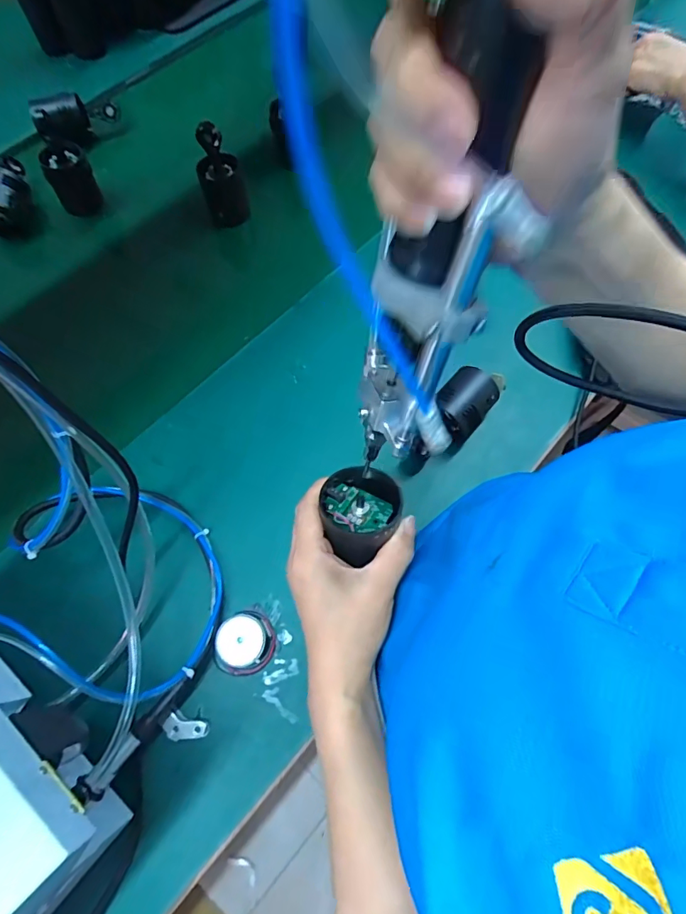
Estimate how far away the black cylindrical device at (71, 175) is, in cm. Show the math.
Opposite edges: (50, 141), (92, 216)
True size ≈ 11.8 cm
Apparent size = √((92 - 50)² + (216 - 141)²) = 86 px
Focal length ≈ 470 px
Depth = focal length · true size / apparent size = 470 · 11.8 / 86 = 64.5 cm
